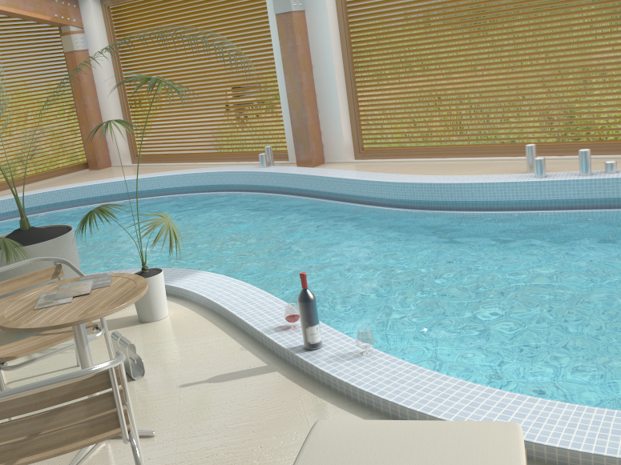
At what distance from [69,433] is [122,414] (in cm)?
19

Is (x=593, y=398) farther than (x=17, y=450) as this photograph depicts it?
Yes

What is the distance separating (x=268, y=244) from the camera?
749 cm

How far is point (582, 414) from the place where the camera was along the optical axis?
9.73 ft

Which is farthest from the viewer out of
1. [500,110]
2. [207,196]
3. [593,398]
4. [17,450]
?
[500,110]

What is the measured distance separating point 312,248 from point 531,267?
2249mm

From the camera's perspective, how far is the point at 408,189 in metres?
8.00

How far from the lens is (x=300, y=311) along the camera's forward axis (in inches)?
153

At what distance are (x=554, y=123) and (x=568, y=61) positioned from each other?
27.6 ft

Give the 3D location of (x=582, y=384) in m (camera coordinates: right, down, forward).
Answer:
(1.47, 0.82, 3.86)

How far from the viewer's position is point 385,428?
2395 mm

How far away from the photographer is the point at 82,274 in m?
3.98

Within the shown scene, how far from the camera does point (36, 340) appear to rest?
388cm

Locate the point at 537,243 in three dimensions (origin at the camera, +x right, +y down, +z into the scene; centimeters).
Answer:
(200, 10, 630)

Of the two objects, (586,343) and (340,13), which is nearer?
(586,343)

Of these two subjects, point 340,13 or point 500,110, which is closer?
point 340,13

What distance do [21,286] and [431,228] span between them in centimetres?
433

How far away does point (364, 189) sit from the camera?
8.49 m

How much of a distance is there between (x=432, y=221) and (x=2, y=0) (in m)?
8.37

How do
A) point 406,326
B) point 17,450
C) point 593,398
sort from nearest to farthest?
point 17,450
point 593,398
point 406,326

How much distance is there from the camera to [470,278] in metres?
5.69

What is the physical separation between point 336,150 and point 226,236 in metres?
2.86

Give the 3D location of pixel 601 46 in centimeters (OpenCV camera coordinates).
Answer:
(338, -216, 824)
